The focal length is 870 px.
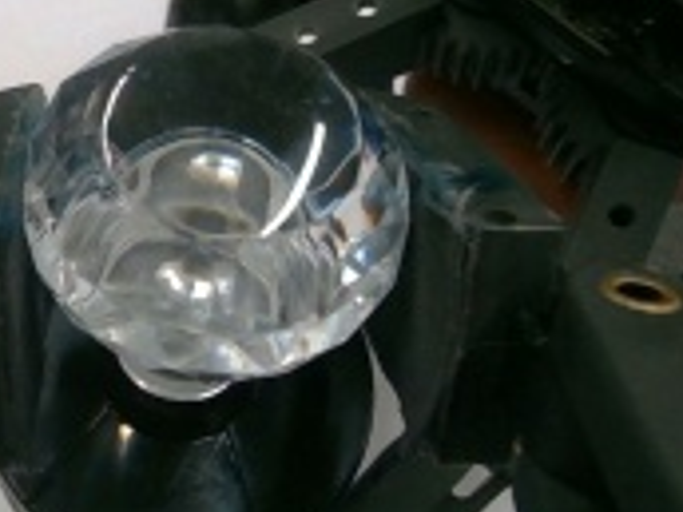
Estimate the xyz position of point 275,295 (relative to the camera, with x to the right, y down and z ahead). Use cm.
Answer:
(-0.6, 0.4, 8.1)

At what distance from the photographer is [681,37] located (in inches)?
5.17

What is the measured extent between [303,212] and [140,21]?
270 millimetres

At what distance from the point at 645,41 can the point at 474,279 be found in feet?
0.220

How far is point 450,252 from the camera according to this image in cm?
8.2

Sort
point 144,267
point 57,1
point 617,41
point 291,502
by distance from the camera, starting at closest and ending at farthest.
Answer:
point 144,267
point 291,502
point 617,41
point 57,1

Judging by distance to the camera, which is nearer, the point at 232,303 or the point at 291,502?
the point at 232,303

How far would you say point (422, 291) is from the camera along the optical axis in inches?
3.47

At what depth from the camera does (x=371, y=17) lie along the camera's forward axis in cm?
13.8

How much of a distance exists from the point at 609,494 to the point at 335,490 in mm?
44

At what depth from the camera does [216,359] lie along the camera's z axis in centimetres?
7.9

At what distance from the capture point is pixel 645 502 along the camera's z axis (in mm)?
64

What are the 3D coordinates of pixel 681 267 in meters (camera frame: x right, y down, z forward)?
(0.050, 0.002, 0.144)

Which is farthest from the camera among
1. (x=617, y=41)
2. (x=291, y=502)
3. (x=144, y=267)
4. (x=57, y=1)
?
(x=57, y=1)

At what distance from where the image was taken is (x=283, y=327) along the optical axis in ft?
0.265

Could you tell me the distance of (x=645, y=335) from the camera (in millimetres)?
74

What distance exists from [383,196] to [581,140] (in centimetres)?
6.2

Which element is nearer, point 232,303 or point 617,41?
point 232,303

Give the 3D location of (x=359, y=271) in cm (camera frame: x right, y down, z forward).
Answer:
(0.1, 0.1, 8.4)

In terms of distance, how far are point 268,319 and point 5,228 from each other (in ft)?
0.085

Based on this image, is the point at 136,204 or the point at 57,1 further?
the point at 57,1

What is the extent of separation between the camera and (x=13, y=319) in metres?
0.078
